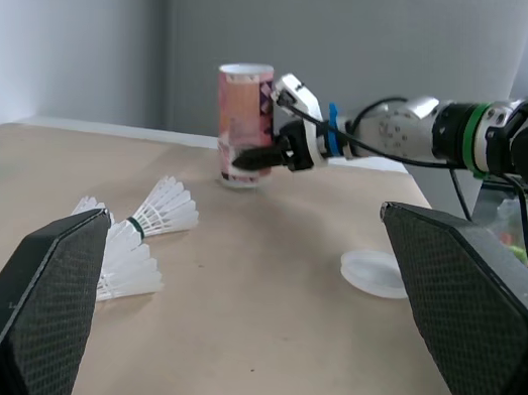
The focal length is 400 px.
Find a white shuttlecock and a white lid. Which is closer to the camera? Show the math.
White shuttlecock: at (168, 211), depth ≈ 39.8 cm
White lid: at (370, 271), depth ≈ 33.8 cm
Comparison: 33.8 < 39.8
Closer: white lid
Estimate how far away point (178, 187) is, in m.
0.406
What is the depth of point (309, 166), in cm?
46.9
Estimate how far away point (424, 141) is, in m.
0.371
